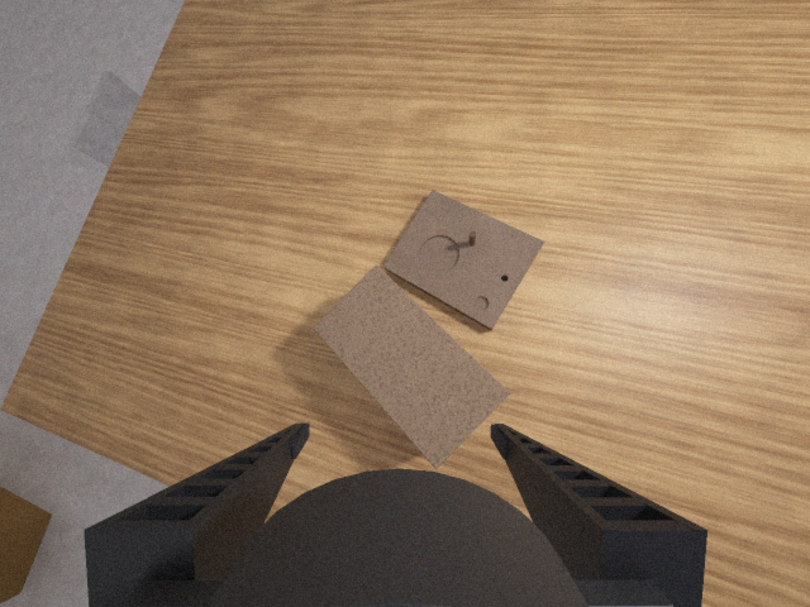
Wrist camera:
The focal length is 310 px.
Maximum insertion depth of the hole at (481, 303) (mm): 4 mm
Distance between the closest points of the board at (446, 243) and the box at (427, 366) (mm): 11 mm
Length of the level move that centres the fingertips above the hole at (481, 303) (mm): 110 mm
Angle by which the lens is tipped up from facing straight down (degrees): 16 degrees
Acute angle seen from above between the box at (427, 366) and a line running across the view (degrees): 46 degrees
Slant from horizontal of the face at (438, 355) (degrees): 0 degrees
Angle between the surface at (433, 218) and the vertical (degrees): 90 degrees
